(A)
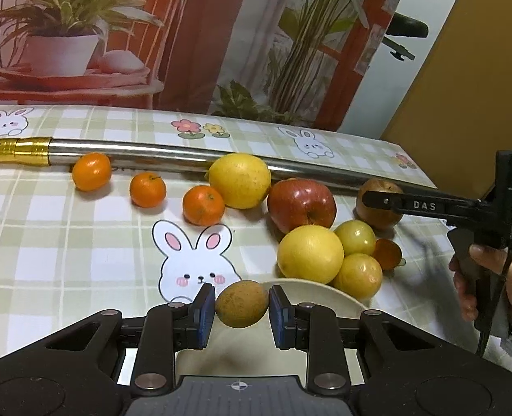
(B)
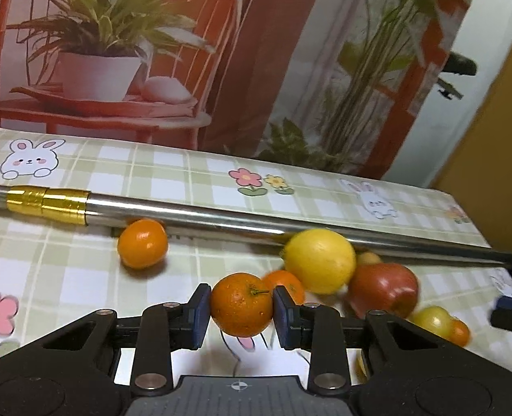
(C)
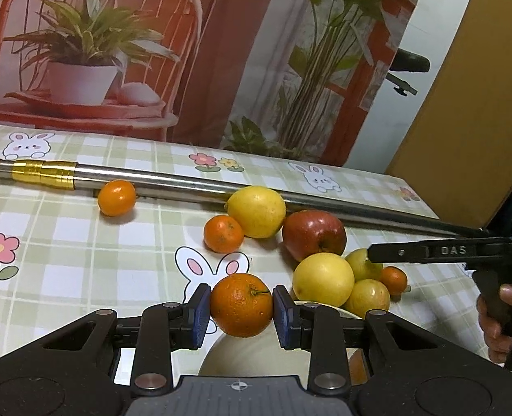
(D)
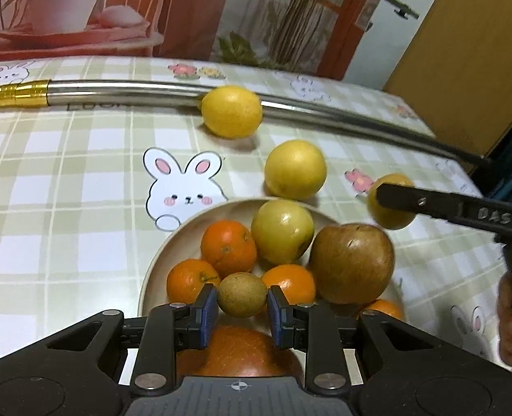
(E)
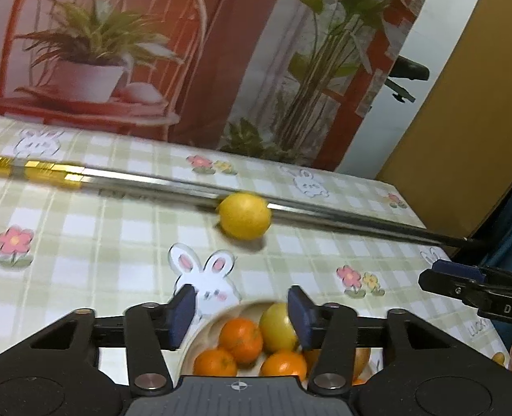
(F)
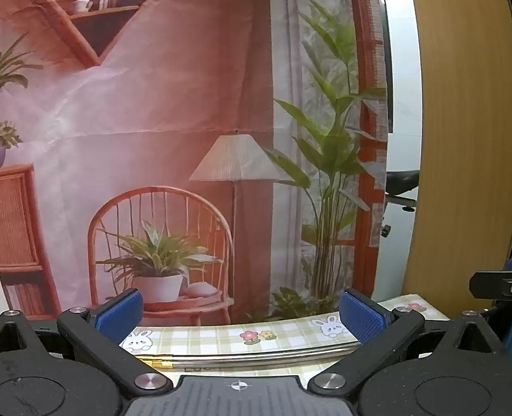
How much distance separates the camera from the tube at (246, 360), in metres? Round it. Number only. 0.53
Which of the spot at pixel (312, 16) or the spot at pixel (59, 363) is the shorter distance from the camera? spot at pixel (59, 363)
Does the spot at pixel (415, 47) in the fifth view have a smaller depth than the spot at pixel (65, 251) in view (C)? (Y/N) N
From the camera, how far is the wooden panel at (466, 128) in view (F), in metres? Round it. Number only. 0.64
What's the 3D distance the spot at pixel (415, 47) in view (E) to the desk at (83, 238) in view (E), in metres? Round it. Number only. 1.31
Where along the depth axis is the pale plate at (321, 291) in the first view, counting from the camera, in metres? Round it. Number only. 0.24
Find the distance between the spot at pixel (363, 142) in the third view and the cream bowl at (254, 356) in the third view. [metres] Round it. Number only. 1.17
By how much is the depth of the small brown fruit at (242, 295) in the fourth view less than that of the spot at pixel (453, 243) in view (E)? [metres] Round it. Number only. 0.46
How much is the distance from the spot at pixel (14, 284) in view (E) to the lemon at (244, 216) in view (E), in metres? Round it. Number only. 0.25
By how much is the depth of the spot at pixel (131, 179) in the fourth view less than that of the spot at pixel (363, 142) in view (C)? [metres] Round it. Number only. 0.98
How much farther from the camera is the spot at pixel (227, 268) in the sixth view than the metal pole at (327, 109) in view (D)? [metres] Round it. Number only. 0.47
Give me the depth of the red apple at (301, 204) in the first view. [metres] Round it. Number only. 0.27
